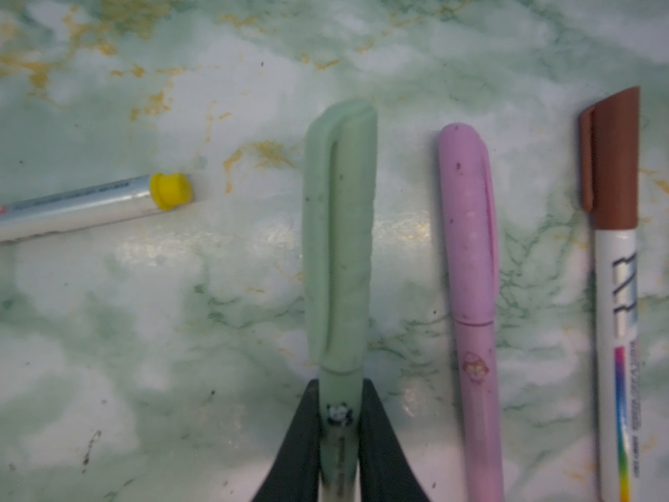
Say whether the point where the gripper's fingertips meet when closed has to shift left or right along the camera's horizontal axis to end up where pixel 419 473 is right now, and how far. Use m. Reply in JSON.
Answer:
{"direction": "right", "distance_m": 0.030}

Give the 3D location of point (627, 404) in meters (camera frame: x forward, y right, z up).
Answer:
(0.097, 0.098, -0.048)

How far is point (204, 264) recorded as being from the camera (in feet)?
0.30

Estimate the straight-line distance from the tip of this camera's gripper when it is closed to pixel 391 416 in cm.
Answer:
2.1

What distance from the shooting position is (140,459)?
0.318 ft

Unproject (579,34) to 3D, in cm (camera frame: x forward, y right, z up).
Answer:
(8.8, 8.0, 6.6)

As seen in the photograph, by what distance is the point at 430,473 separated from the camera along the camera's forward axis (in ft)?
0.34

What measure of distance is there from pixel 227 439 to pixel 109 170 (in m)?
0.09

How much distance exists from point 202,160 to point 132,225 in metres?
0.03

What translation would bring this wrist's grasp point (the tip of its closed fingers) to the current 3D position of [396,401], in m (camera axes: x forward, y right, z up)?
(0.001, 0.021, -0.003)

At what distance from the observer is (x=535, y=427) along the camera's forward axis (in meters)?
0.10

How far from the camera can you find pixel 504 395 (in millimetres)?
101

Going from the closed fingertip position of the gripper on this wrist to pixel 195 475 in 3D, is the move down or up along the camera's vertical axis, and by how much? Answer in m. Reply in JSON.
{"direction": "down", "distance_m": 0.025}

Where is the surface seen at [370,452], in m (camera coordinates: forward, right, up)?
(0.068, 0.008, -0.044)

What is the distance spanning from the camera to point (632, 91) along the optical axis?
0.08 m

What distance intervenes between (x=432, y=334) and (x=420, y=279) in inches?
0.72

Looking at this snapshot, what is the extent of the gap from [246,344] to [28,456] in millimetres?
78

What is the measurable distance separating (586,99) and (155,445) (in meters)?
0.18

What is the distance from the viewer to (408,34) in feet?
0.28

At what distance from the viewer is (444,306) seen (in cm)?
9.6

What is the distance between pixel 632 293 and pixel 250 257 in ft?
0.40

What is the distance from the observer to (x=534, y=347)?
99 millimetres
